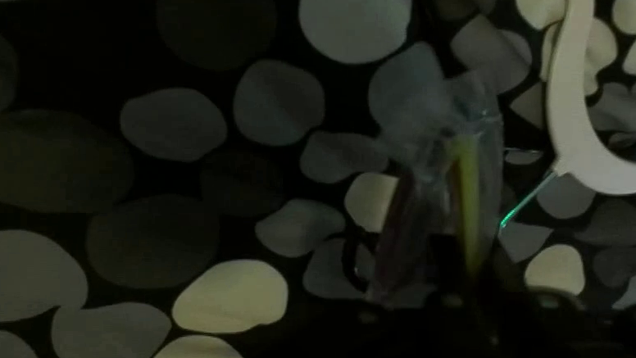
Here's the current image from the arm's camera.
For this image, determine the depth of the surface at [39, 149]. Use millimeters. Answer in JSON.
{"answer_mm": 236}

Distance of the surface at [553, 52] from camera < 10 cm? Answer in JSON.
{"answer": false}

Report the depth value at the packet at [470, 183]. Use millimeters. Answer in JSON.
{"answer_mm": 161}

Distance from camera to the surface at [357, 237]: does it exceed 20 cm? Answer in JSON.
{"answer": true}

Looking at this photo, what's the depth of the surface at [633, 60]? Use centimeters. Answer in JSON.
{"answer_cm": 28.3}

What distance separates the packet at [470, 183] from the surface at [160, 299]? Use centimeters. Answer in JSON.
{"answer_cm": 17.6}

